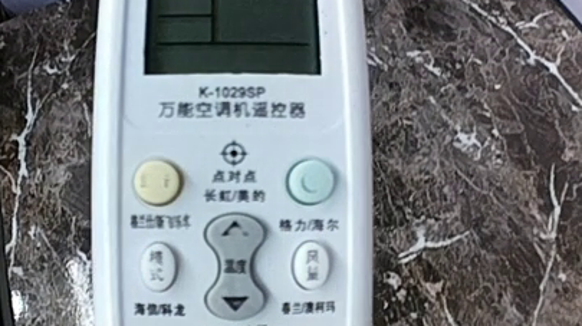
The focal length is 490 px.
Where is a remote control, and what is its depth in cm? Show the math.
Pixel: (233, 160)
Edge pixels: (92, 193), (371, 193)
Span in the image = 371 - 92 = 279 px
Actual span ≈ 4.7 cm
Depth = focal length * actual span / span in the image = 490 * 4.7 / 279 = 8.3 cm
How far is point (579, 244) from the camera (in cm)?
37.1
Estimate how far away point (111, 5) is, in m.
0.082
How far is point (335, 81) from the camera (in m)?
0.082
